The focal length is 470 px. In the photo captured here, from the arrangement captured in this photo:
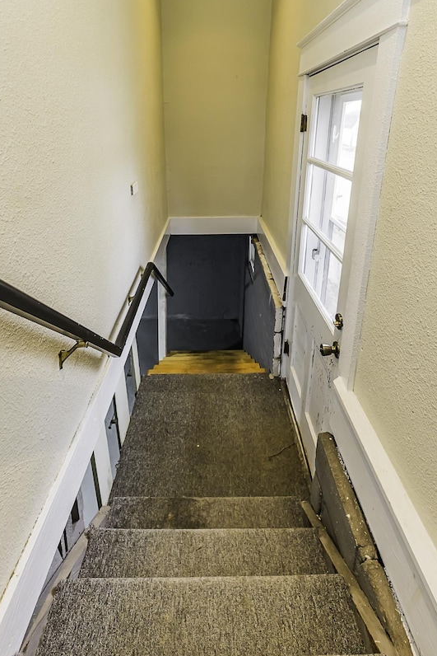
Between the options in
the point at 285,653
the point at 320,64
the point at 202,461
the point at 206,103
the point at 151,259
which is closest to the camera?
the point at 285,653

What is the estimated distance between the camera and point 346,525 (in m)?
1.43

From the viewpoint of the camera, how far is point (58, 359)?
1358 mm

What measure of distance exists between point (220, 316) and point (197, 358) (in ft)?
4.00

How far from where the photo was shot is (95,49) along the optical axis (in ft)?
5.65

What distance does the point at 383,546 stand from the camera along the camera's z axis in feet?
4.00

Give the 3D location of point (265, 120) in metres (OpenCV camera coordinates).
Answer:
(0.41, -1.81, 4.13)

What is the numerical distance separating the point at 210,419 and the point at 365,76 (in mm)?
1990

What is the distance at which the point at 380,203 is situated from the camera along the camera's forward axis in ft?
4.24

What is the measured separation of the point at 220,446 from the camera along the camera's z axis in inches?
104

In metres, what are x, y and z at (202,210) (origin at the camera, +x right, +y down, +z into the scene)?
(-0.15, -1.11, 4.47)

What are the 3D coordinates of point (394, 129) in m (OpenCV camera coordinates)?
(0.45, -0.51, 1.20)

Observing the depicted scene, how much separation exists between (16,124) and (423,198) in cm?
91

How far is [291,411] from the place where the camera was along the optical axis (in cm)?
285

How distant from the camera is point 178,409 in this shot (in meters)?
2.92

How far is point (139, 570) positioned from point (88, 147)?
1455 mm

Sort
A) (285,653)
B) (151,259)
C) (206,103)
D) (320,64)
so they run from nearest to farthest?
(285,653) < (320,64) < (151,259) < (206,103)

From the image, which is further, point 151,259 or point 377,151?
point 151,259

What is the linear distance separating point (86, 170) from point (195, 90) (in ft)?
9.32

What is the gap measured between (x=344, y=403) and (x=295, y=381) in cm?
127

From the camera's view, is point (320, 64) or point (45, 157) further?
point (320, 64)

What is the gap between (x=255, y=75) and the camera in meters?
4.01

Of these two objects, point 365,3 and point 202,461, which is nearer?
point 365,3
